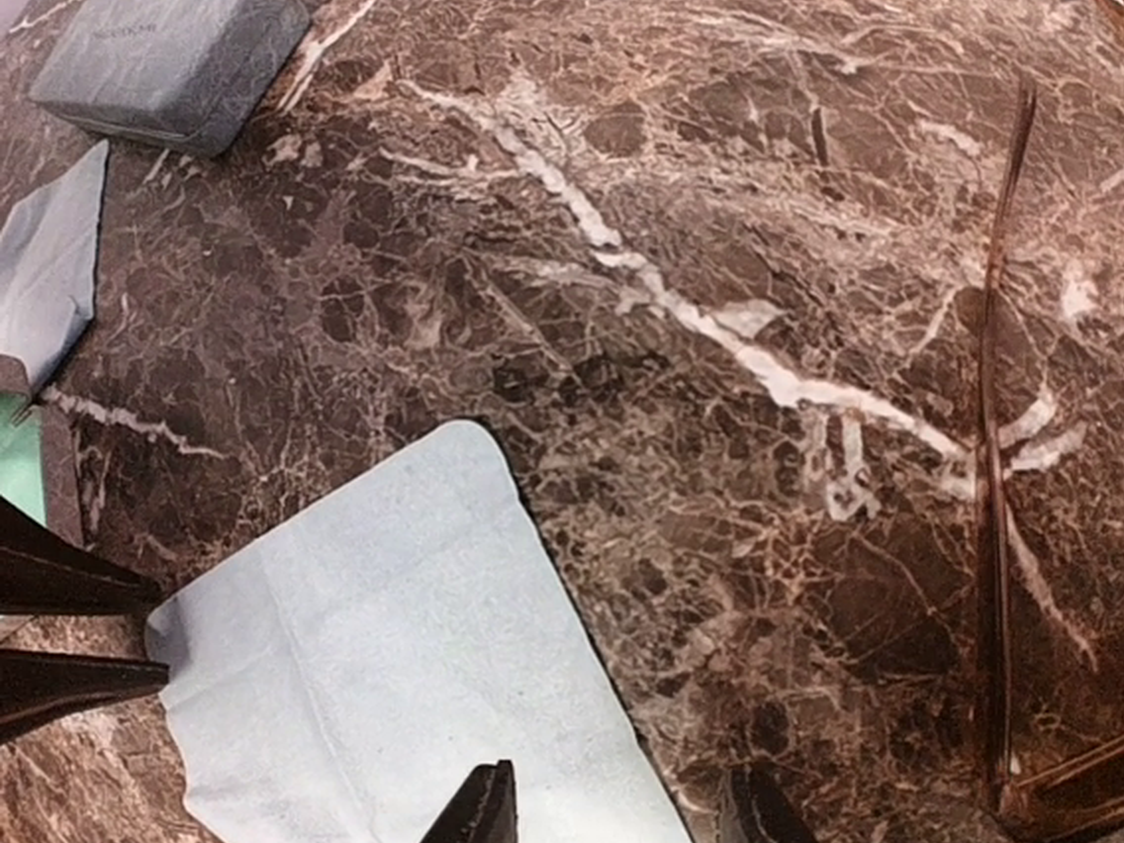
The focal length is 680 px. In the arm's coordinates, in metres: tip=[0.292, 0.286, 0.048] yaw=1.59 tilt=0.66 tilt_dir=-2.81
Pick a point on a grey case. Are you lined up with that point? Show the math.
Grey case: pixel (165, 62)
Going straight down, the gripper lands at: (661, 737)
Error right in the picture ≈ -0.153 m
Error up in the picture ≈ 0.190 m
Picture right, in the arm's axes = (cos(yaw), sin(yaw)) = (cos(1.59), sin(1.59)) = (-0.019, 1.000)
Picture up, in the arm's axes = (-sin(yaw), cos(yaw)) = (-1.000, -0.019)
Move = error right * picture right + error up * picture up = -0.153 * (-0.019, 1.000) + 0.190 * (-1.000, -0.019) = (-0.187, -0.157) m
Goal = tip + move = (0.292, 0.286) + (-0.187, -0.157) = (0.105, 0.129) m
Length of the move = sqrt((-0.187)^2 + (-0.157)^2) = 0.244 m
Lined up (within 0.02 m)? 0.244 >= 0.02, so no
